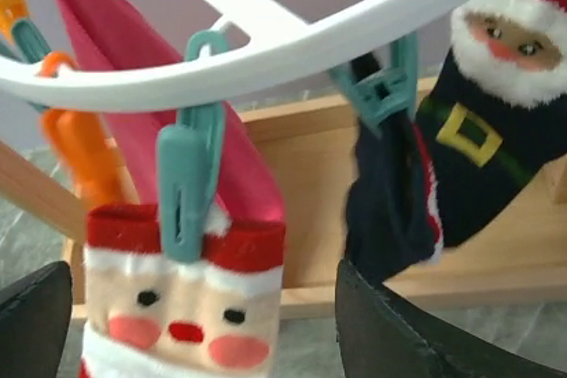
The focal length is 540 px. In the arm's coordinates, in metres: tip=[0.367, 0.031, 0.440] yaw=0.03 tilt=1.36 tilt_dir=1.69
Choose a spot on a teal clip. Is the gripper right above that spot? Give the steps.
Teal clip: pixel (188, 176)
Going straight down, the gripper lands at: (238, 305)
Error right in the picture: about -0.003 m
Error up in the picture: about 0.029 m
Picture right, in the arm's axes = (cos(yaw), sin(yaw)) = (cos(0.03), sin(0.03)) = (1.000, 0.030)
Picture up, in the arm's axes = (-sin(yaw), cos(yaw)) = (-0.030, 1.000)
Move = error right * picture right + error up * picture up = -0.003 * (1.000, 0.030) + 0.029 * (-0.030, 1.000) = (-0.004, 0.029) m
Target = tip + move = (0.367, 0.031) + (-0.004, 0.029) = (0.363, 0.060) m
Length of the move = sqrt((-0.004)^2 + 0.029^2) = 0.029 m
Lined up (within 0.02 m)? 0.029 >= 0.02, so no
